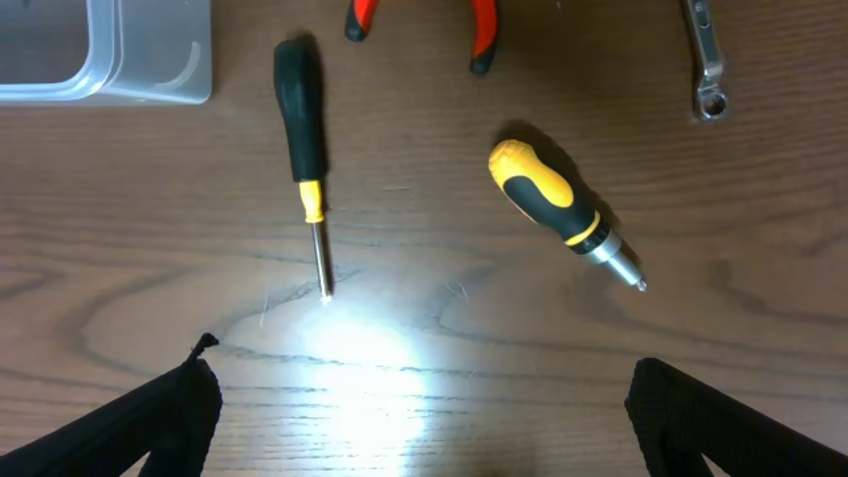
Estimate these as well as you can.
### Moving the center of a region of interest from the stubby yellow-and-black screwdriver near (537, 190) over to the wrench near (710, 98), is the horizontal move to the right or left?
right

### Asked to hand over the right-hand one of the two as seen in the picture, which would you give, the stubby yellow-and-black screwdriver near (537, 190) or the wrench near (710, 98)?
the wrench

